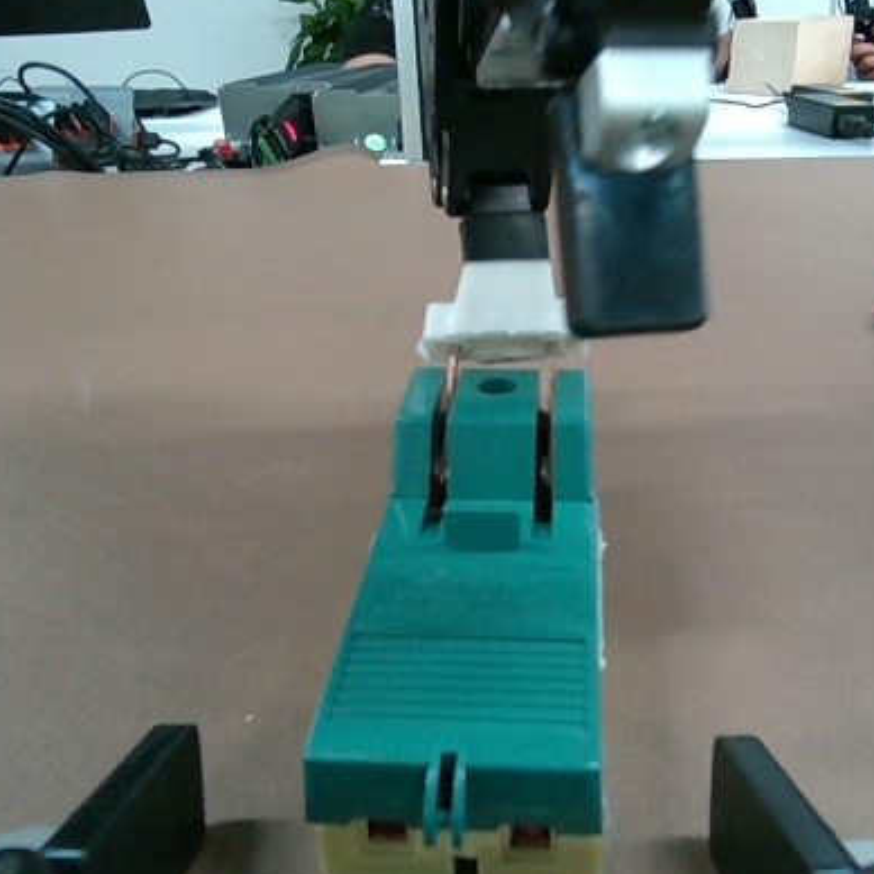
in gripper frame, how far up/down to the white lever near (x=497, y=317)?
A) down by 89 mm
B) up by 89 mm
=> B) up by 89 mm
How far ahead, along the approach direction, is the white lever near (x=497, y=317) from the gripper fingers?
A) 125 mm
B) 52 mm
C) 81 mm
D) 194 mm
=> B) 52 mm
